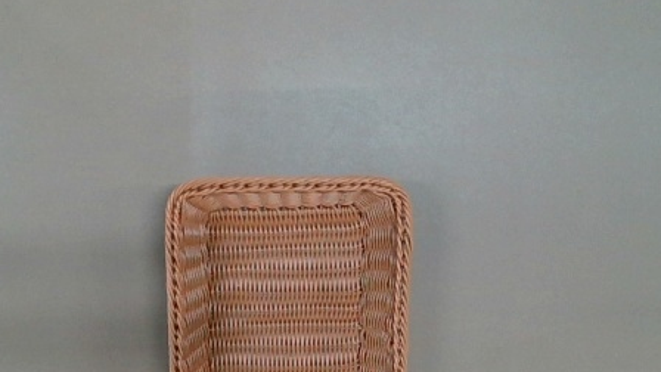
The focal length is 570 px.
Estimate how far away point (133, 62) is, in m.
0.59
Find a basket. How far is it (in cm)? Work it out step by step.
Position in the image: (289, 267)
Edge pixels: (170, 338), (406, 338)
Apparent size = 406 - 170 = 236 px
Real size ~ 24.1 cm
Distance = focal length * real size / apparent size = 570 * 24.1 / 236 = 58.2 cm
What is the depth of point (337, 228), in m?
0.62
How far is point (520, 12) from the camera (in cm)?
59.7
